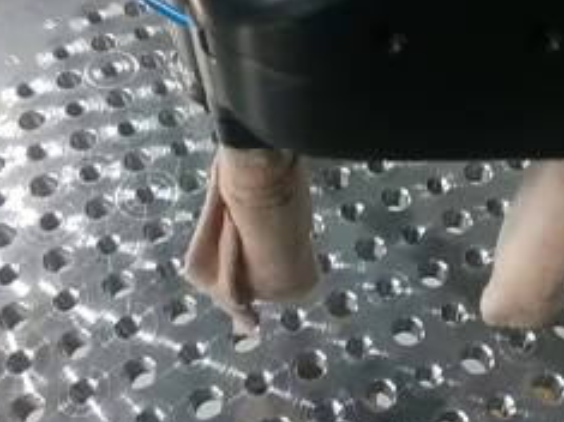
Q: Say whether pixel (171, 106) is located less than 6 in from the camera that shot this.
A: no
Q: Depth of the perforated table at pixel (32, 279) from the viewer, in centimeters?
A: around 21.7 cm
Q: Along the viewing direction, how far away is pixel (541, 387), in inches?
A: around 7.3 in
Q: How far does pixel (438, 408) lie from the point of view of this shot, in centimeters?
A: around 18.4 cm
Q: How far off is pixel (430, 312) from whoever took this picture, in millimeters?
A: around 200 mm
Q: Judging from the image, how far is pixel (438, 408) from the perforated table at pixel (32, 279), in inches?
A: around 4.7 in
